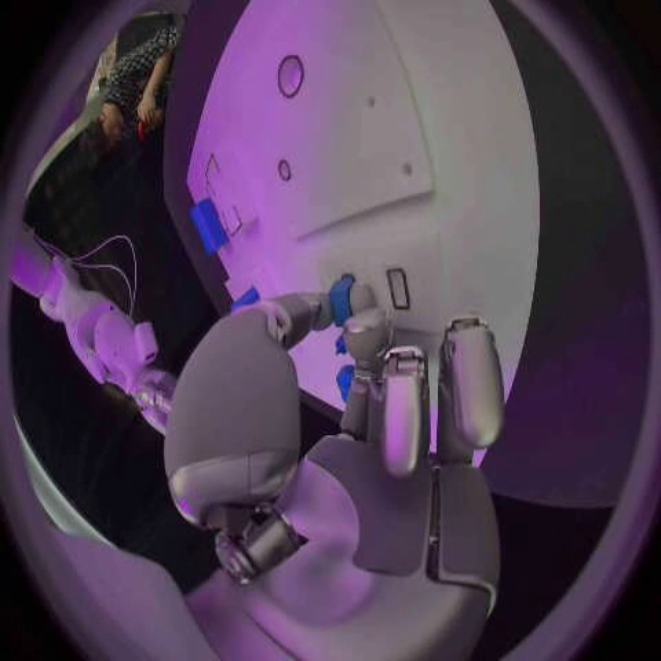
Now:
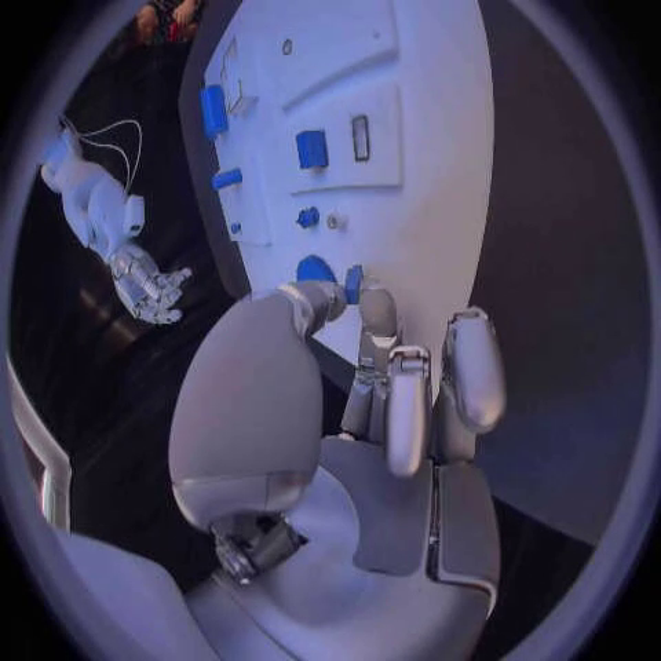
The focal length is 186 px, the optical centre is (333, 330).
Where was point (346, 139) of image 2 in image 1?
[381, 287]
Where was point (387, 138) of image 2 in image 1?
[428, 290]
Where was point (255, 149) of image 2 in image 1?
[269, 270]
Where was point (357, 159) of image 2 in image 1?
[396, 306]
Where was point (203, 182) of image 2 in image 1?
[210, 279]
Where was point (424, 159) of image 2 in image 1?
[465, 305]
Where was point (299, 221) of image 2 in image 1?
[339, 352]
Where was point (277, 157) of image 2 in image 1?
[298, 284]
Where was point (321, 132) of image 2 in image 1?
[351, 278]
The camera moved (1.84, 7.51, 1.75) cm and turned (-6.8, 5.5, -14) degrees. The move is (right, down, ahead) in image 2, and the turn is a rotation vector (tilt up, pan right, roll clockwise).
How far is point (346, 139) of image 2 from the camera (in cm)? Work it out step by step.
Same point in image 1: (381, 287)
Lens distortion: too large to triangulate
Depth ≈ 10.3 cm
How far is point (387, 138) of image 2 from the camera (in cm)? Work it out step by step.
Same point in image 1: (428, 290)
Lens distortion: too large to triangulate
Depth ≈ 8.8 cm
